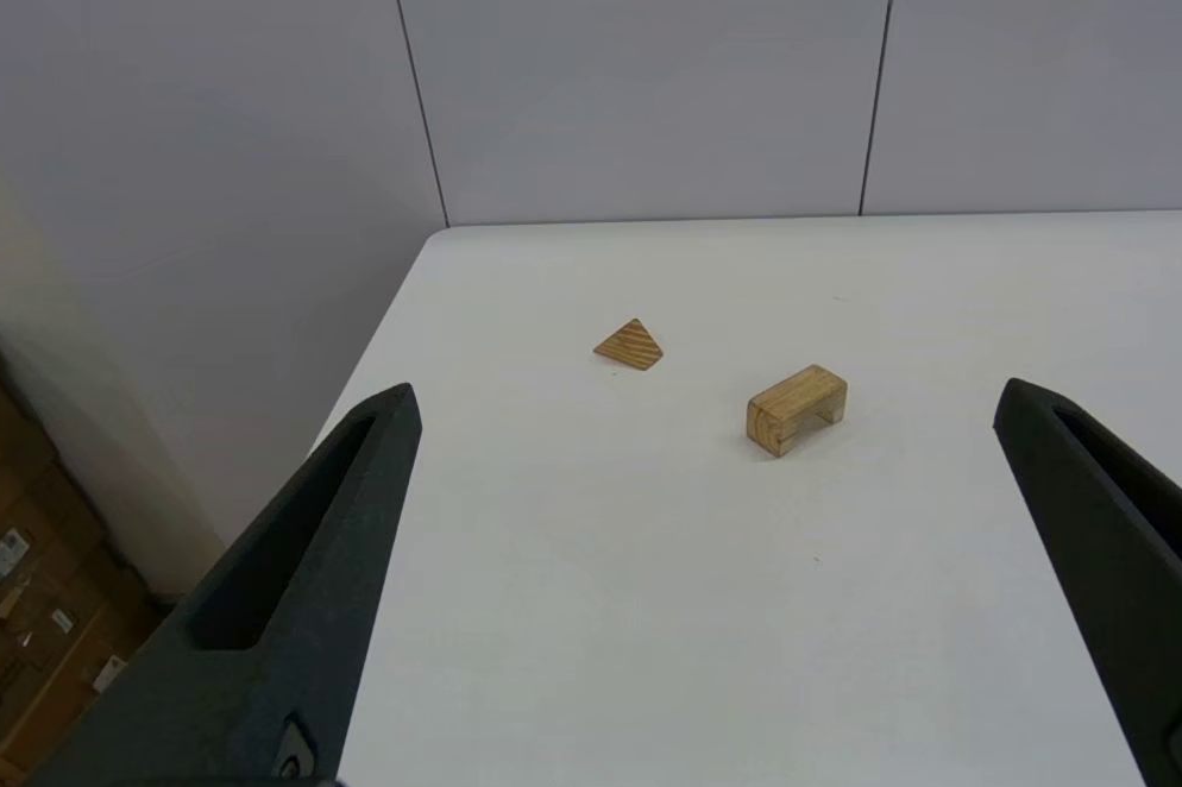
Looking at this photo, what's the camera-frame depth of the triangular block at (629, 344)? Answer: I'd estimate 57.1 centimetres.
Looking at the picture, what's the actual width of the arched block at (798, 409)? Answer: Around 3.8 centimetres across.
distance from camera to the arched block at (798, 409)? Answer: Close to 46.6 centimetres.
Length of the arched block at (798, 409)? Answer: I make the arched block at (798, 409) about 7.0 centimetres.
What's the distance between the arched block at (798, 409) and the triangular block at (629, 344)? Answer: They're about 15.8 centimetres apart.
